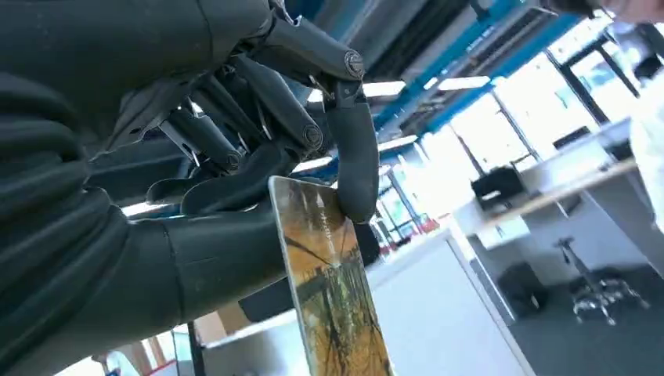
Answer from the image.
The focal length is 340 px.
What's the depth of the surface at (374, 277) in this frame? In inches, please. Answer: ~16.3 inches
